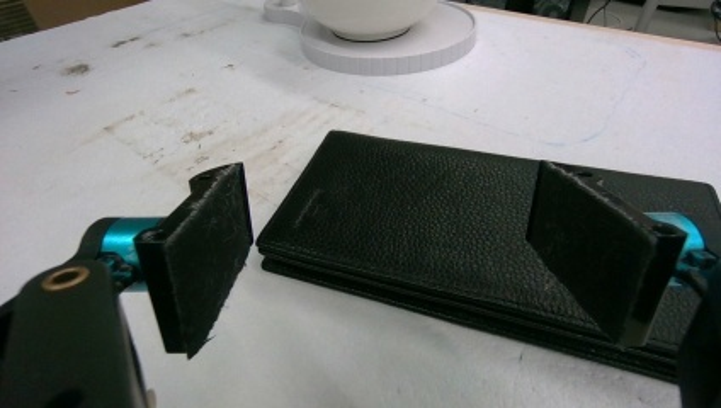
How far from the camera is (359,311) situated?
0.498 feet

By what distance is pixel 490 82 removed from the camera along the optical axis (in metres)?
0.283

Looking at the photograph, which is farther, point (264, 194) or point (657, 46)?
point (657, 46)

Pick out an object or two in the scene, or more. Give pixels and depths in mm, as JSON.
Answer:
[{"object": "black leather wallet", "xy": [442, 211], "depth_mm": 164}]

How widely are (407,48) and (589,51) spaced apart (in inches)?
6.10

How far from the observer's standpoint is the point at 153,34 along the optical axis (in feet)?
1.368

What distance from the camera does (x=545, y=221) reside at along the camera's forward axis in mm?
102

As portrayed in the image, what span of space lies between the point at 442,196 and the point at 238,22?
1.229ft

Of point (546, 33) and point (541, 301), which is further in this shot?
point (546, 33)

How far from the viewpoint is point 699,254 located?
0.232 feet

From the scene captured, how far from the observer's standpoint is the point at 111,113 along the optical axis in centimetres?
29.0

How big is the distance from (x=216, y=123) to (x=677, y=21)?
8.567 feet

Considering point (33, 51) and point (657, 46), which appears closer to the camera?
point (657, 46)

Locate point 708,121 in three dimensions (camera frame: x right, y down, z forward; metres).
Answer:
(0.217, -0.051, 0.229)

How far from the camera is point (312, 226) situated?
164 millimetres

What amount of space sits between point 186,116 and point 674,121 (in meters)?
0.332

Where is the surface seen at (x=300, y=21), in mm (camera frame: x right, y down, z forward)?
(-65, -197, 398)

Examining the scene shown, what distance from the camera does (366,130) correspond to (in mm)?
247
